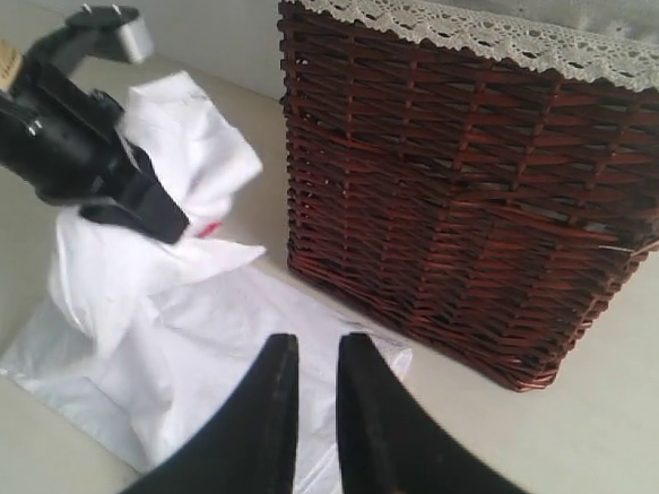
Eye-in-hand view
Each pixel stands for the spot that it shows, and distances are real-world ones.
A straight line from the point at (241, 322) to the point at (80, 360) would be 147 mm long.
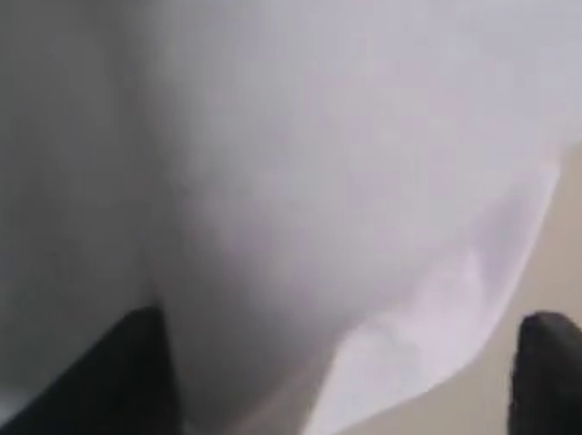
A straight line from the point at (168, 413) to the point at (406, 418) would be 62 mm long.
